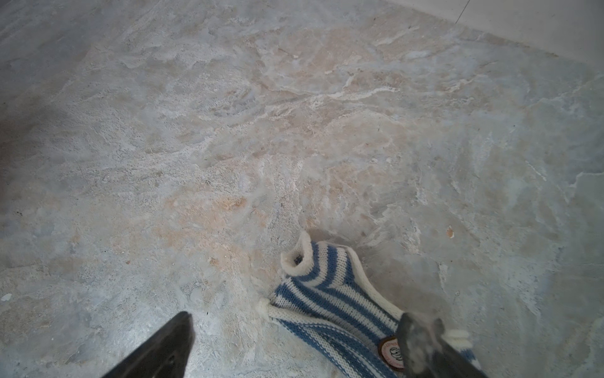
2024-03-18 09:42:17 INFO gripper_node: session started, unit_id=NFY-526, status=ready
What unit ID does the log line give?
The unit ID in the log line is NFY-526.
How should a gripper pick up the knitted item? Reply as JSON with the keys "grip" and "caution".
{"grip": "pinch a fold of the fabric gently and lift slowly", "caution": "avoid snagging or stretching the knit"}
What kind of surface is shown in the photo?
It is a grey and beige surface with a marbled, stone-like pattern.
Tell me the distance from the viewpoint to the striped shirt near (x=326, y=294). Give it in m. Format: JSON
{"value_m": 0.184}
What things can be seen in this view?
A blue and white striped knitted garment with a round patch lies on a stone-like surface, with dark, blurry gripper fingers at the bottom edge.
